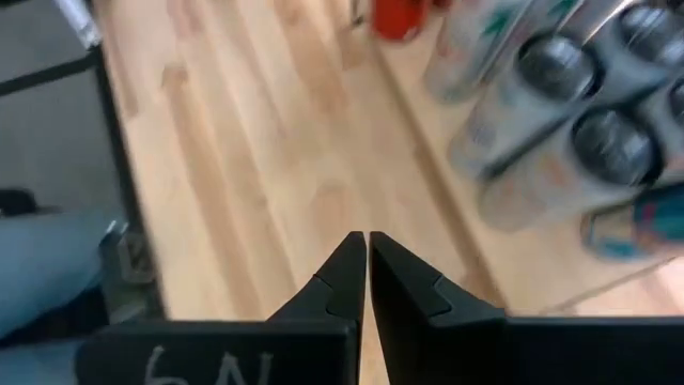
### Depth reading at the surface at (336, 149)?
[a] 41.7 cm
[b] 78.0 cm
[a] 41.7 cm

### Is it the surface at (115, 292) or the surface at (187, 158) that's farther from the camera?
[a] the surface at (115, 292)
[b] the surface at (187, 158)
[b] the surface at (187, 158)

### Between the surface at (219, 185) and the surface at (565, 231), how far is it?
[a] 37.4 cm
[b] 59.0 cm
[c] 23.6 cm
[a] 37.4 cm

